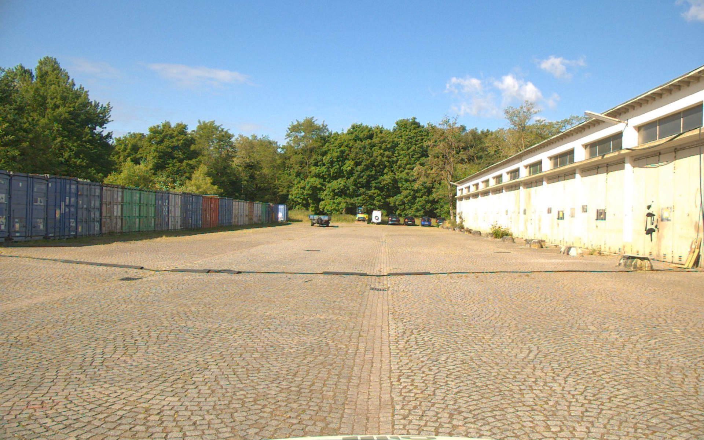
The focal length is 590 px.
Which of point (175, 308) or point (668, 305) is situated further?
point (668, 305)

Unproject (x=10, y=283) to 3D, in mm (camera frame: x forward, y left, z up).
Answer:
(12546, 7363, -1357)

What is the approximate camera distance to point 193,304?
10045mm

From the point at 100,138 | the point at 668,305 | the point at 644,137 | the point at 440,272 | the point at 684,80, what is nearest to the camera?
the point at 668,305

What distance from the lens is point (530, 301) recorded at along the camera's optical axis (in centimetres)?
1084

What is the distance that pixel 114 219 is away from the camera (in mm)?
30865

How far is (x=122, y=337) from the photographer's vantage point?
713cm

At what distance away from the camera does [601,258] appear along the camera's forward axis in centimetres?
2164

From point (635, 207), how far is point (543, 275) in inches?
371

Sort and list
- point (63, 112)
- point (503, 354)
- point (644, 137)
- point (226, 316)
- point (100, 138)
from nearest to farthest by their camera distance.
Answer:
1. point (503, 354)
2. point (226, 316)
3. point (644, 137)
4. point (63, 112)
5. point (100, 138)

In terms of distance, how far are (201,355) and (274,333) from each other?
140cm

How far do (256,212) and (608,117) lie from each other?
5061 cm

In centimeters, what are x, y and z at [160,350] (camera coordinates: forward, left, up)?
(656, 219, -141)

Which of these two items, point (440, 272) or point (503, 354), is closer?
point (503, 354)

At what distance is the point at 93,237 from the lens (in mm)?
28599

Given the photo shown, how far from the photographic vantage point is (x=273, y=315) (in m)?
9.03

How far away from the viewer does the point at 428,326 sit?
28.1 ft

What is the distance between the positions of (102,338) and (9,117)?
5233cm

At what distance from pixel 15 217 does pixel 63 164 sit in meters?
50.0

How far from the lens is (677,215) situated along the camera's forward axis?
1946 centimetres

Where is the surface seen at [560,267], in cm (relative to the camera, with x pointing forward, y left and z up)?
(1771, -608, -145)

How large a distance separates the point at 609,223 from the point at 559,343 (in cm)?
1982

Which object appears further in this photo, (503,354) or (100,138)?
(100,138)
